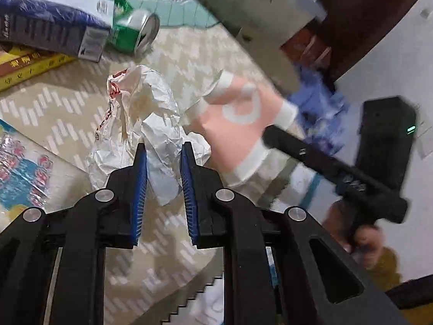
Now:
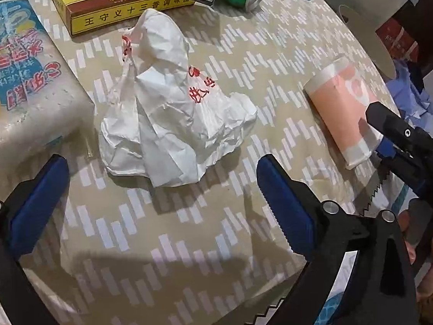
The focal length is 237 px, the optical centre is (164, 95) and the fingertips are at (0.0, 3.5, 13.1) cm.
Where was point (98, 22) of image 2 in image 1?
[4, 85]
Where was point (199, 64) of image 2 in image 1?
[89, 116]
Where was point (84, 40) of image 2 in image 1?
out of view
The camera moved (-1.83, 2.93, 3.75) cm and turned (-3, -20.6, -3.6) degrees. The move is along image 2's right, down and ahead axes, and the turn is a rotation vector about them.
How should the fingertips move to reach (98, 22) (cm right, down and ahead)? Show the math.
Match in image 1: (4, 85)
Lens distortion: large, but it mostly cancels out here
Without the rotation = (4, 85) rotated by (3, 20.6, 3.6) degrees = (108, 69)
Disparity in y = 69 - 22 = 47 px
Pixels from centre = 69 - 95 = -26 px
Depth = (focal length × move down - pixels from centre × move ahead) / disparity = (237 × 2.93 - (-26) × 3.75) / 47 = (694.41 - (-97.5)) / 47 = 791.91 / 47 = 16.8 cm
Right of the camera ≈ -5.0 cm
Down from the camera ≈ -5.5 cm
From the fingertips = (right, down, depth) - fingertips = (-5.0, -5.5, 16.8) - (0.0, 3.5, 13.1) = (-5.0, -9.0, 3.7) cm
Between the fingers? no
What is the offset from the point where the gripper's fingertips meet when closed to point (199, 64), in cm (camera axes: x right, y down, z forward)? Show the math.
Match in image 1: (89, 116)
Lens distortion: small
Without the rotation = (89, 116) rotated by (3, 20.6, 3.6) degrees = (176, 101)
Disparity in y = 101 - 64 = 37 px
Pixels from centre = 101 - 95 = 6 px
Depth = (focal length × move down - pixels from centre × move ahead) / disparity = (237 × 2.93 - 6 × 3.75) / 37 = (694.41 - 22.5) / 37 = 671.91 / 37 = 18.2 cm
Right of the camera = (x - centre x) × depth / focal length = (199 - 164) × 18.2 / 237 = 2.7 cm
Down from the camera = (y - centre y) × depth / focal length = (64 - 95) × 18.2 / 237 = -2.4 cm
From the fingertips = (right, down, depth) - fingertips = (2.7, -2.4, 18.2) - (0.0, 3.5, 13.1) = (2.7, -5.9, 5.1) cm
Between the fingers? no
